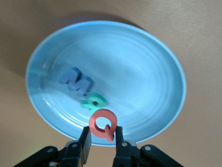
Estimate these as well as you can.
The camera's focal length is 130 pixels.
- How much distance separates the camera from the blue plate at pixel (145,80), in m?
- about 0.173 metres
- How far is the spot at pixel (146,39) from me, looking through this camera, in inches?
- about 5.3 inches
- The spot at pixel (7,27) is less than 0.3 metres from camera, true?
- yes
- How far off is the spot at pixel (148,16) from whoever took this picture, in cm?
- about 13.5 centimetres
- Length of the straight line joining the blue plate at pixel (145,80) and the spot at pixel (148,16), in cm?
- about 7.4 centimetres
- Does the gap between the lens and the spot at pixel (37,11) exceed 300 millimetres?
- no
